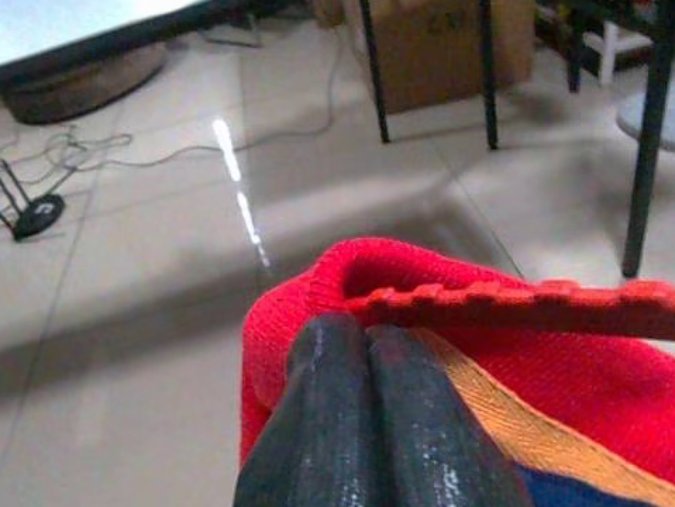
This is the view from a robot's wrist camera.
- Distance from camera: which is greater, the spot at pixel (606,320) or the spot at pixel (509,252)? Reply in plain English.
- Ranking the spot at pixel (606,320) and the spot at pixel (509,252) by depth, the farther comes out as the spot at pixel (509,252).
- i need the depth for the spot at pixel (561,426)
I need it in inches. Reply in plain English.
- Measured from the camera, the spot at pixel (561,426) is 3.8 inches away.
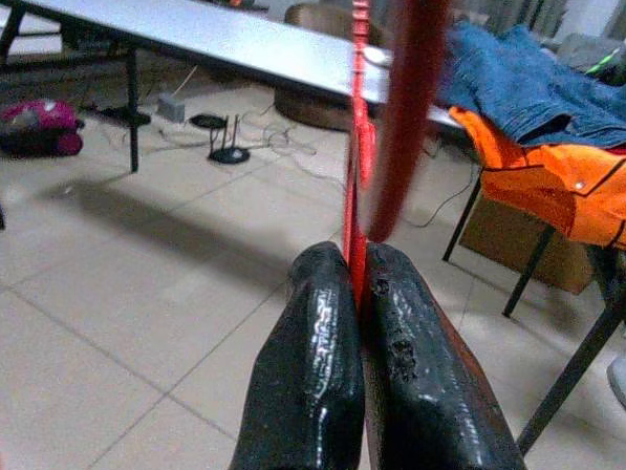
- Distance from camera: which is greater, the spot at pixel (494,102) or the spot at pixel (397,297)? Reply in plain English.
- Ranking the spot at pixel (494,102) and the spot at pixel (397,297) by depth, the farther comes out as the spot at pixel (494,102).
- i need the depth for the spot at pixel (389,362)
I need it in inches. Reply in plain English.
- Measured from the camera, the spot at pixel (389,362) is 2.5 inches away.
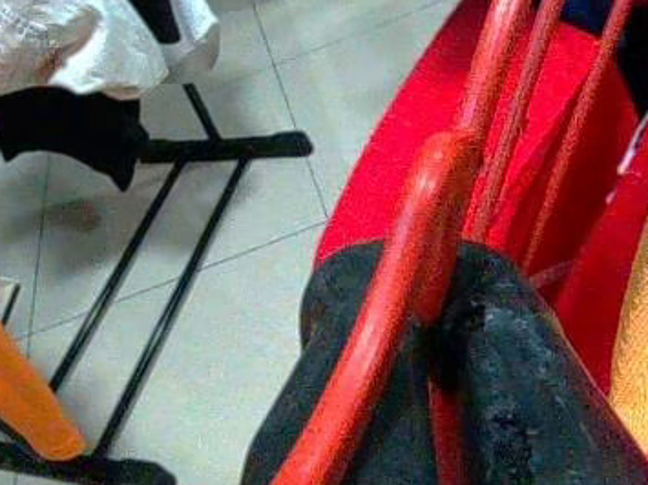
- Distance from camera: which is greater, the spot at pixel (356,285) or the spot at pixel (84,380)? Reply in plain English.
- Ranking the spot at pixel (356,285) and the spot at pixel (84,380) by depth, the farther comes out as the spot at pixel (84,380).
- i need the depth for the spot at pixel (292,186)
I need it in inches. Reply in plain English.
- Measured from the camera, the spot at pixel (292,186) is 48.1 inches away.
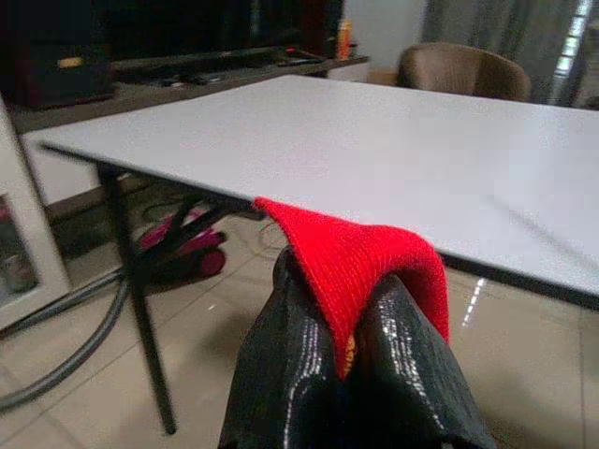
- Distance from camera: which is greater, the spot at pixel (304,215) or the spot at pixel (536,251)? Reply in plain English.
- Ranking the spot at pixel (304,215) and the spot at pixel (536,251) by depth, the farther comes out as the spot at pixel (536,251).
- i need the depth for the spot at pixel (40,103)
I need it in inches. Reply in plain English.
- Measured from the camera, the spot at pixel (40,103) is 37.0 inches away.
